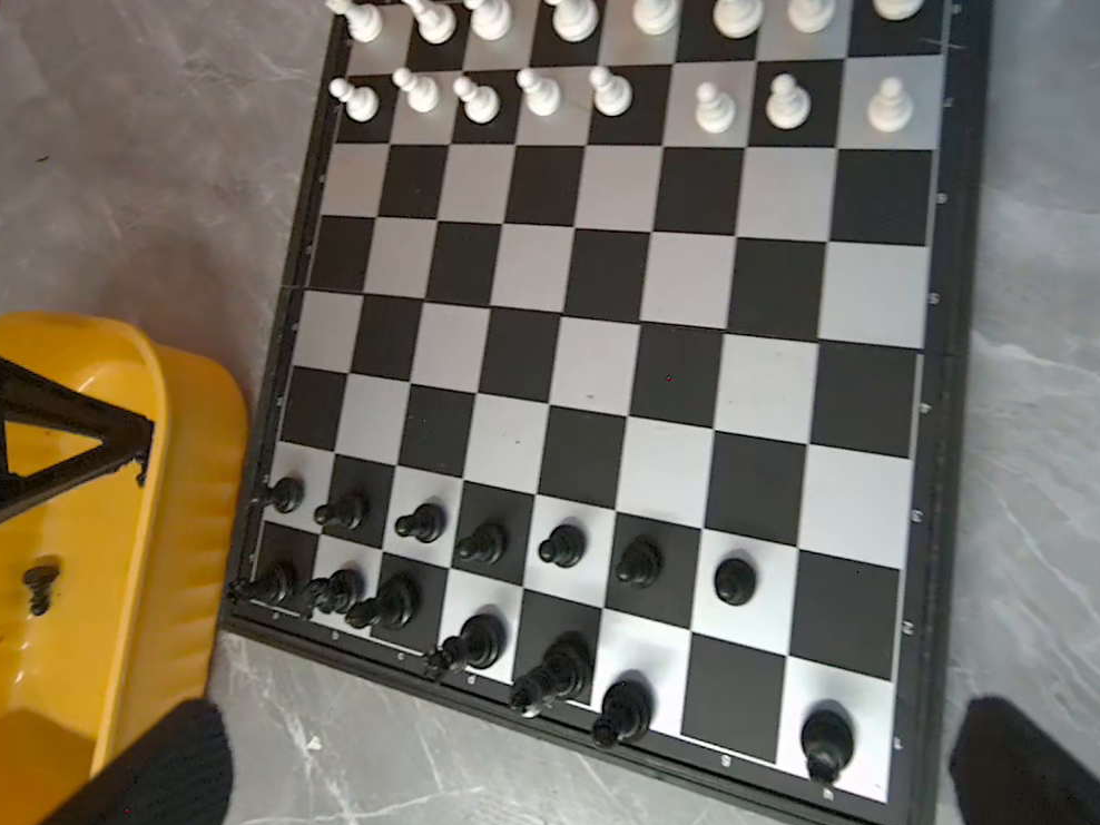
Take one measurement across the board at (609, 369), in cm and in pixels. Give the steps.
True size ≈ 31.4 cm
Edges: (270, 347), (961, 393)
Apparent size = √((961 - 270)² + (393 - 347)²) = 693 px
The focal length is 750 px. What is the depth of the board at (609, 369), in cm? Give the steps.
Depth = focal length × true size / apparent size = 750 × 31.4 / 693 = 34.0 cm
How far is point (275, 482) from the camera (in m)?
0.366
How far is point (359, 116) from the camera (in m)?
0.382
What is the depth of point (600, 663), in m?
0.294
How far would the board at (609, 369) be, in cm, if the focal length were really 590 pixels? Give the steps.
Depth = focal length × true size / apparent size = 590 × 31.4 / 693 = 26.7 cm
